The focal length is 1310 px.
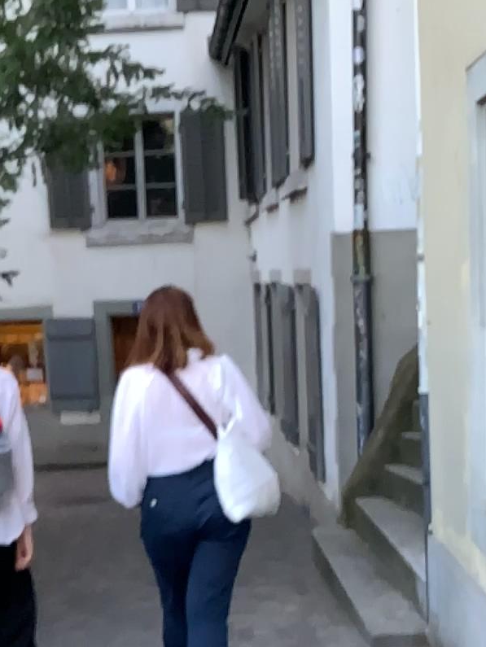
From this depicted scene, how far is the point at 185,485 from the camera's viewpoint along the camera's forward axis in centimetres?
452

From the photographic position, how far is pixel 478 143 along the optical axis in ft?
15.8

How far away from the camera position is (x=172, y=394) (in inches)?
179

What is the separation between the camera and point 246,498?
4499mm
